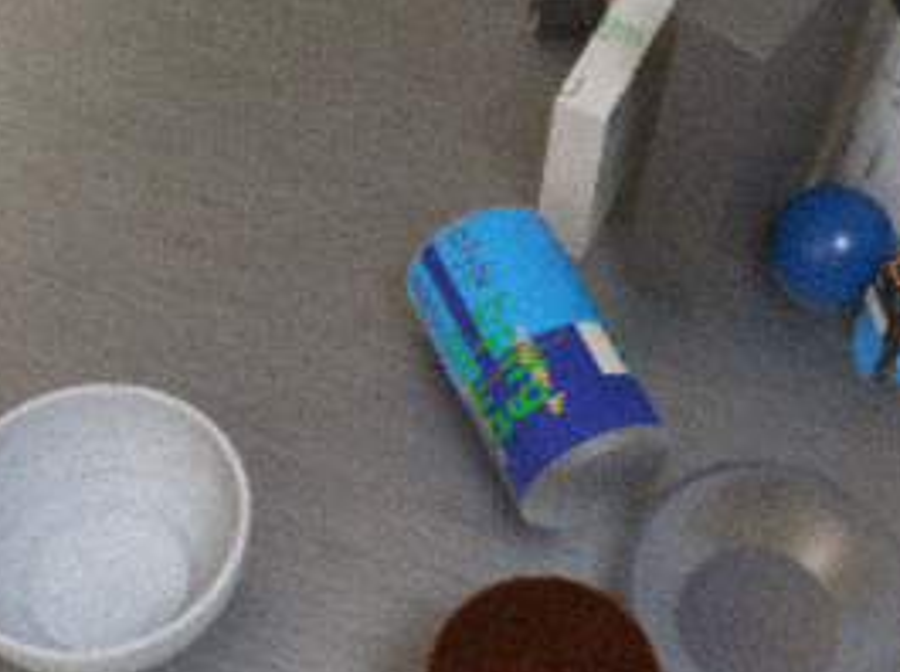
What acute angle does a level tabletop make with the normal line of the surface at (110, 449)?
24 degrees

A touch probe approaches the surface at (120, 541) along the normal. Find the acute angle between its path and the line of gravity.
0 degrees

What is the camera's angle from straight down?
34 degrees

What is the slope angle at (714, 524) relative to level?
48 degrees

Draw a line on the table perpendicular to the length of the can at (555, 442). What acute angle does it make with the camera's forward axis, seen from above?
66 degrees

